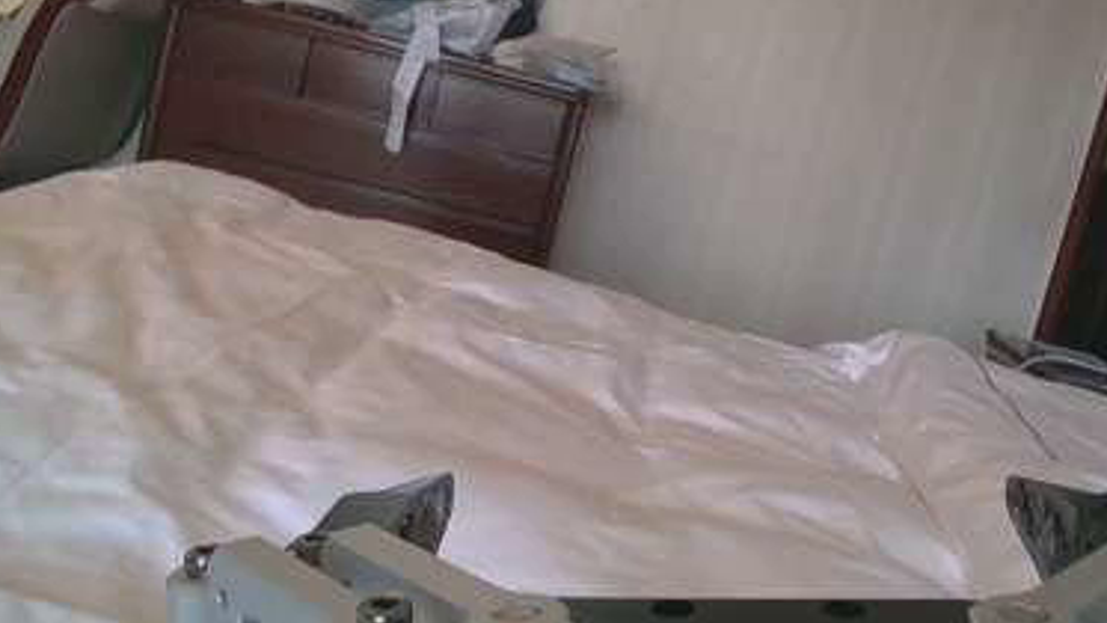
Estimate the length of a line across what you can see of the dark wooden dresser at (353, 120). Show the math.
Physical size ~ 114.1 cm
Opposite edges: (161, 68), (565, 178)
Size in the image = sqrt((565 - 161)**2 + (178 - 68)**2) = 419 px
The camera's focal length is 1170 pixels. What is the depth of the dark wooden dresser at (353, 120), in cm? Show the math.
Distance = focal length * physical size / size in the image = 1170 * 114.1 / 419 = 318.6 cm
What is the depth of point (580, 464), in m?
0.94
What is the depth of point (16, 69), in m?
2.88
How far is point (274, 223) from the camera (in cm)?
159.1
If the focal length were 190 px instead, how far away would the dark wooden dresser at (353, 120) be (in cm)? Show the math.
Distance = focal length * physical size / size in the image = 190 * 114.1 / 419 = 51.7 cm
